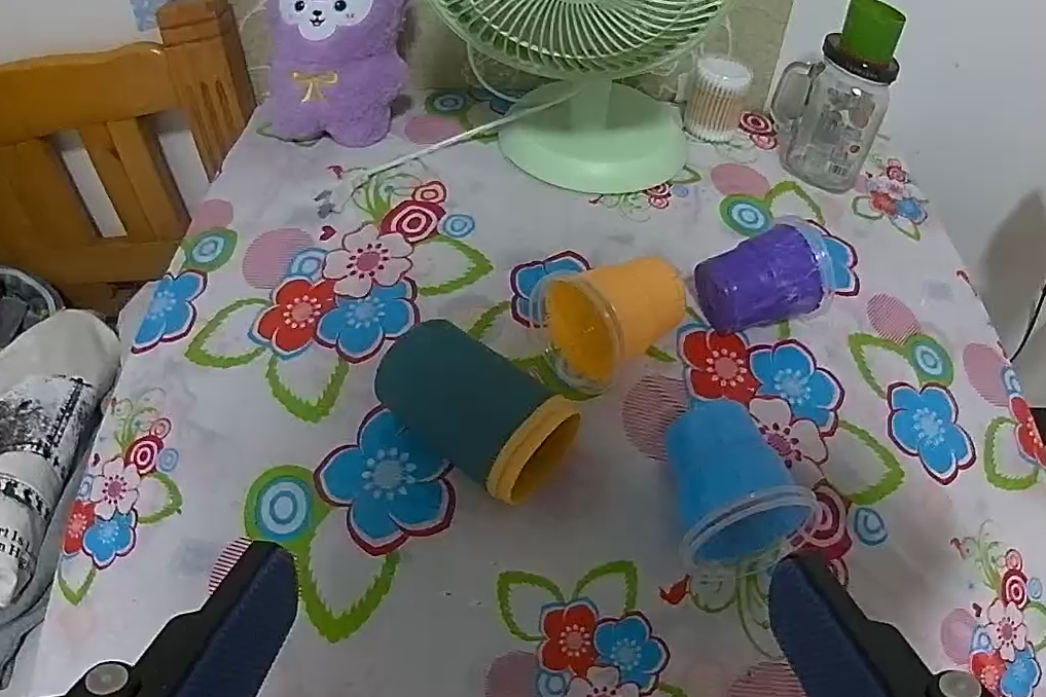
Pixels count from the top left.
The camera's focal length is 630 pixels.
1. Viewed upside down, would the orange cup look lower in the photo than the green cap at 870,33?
no
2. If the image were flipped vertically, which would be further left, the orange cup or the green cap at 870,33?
the orange cup
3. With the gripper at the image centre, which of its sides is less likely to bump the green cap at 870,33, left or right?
left
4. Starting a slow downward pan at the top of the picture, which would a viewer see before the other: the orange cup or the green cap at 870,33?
the green cap
